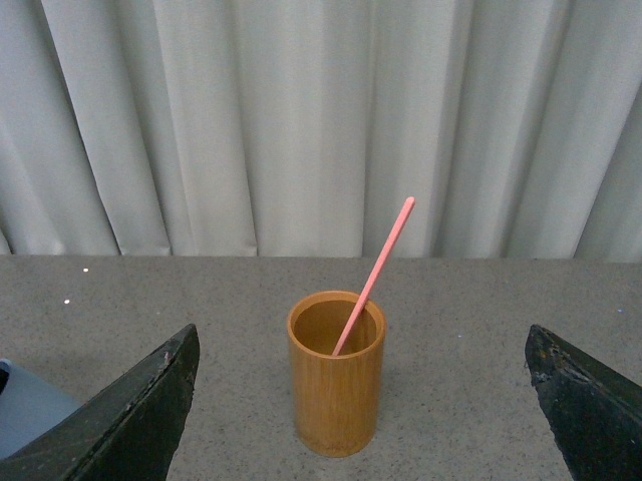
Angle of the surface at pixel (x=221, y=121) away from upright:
0°
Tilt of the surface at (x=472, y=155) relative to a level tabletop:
89°
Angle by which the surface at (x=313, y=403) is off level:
90°
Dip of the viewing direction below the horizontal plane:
31°
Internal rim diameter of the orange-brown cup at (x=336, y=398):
7.3 cm
